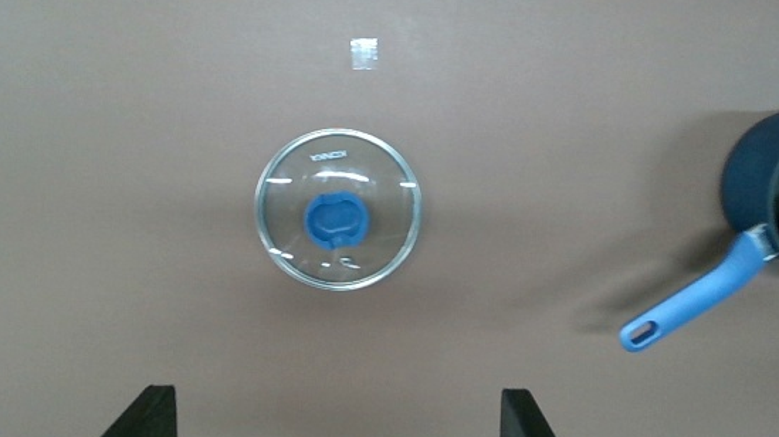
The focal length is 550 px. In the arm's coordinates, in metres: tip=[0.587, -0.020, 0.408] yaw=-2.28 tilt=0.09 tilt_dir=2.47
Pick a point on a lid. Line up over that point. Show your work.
Lid: at (338, 197)
Where the gripper would land: (364, 179)
Offset right in the image ≈ -0.025 m
Offset up in the image ≈ -0.009 m
Image right, in the arm's axes = (cos(yaw), sin(yaw)) = (cos(-2.28), sin(-2.28)) = (-0.651, -0.759)
Image up, in the arm's axes = (-sin(yaw), cos(yaw)) = (0.759, -0.651)
Move = offset right × image right + offset up × image up = -0.025 × (-0.651, -0.759) + (-0.009) × (0.759, -0.651) = (0.009, 0.025) m
Goal = tip + move = (0.587, -0.020) + (0.009, 0.025) = (0.596, 0.005) m
Distance to move = √(0.009² + 0.025²) = 0.027 m
Lined up before the move (within 0.02 m)? 0.027 ≥ 0.02, so no
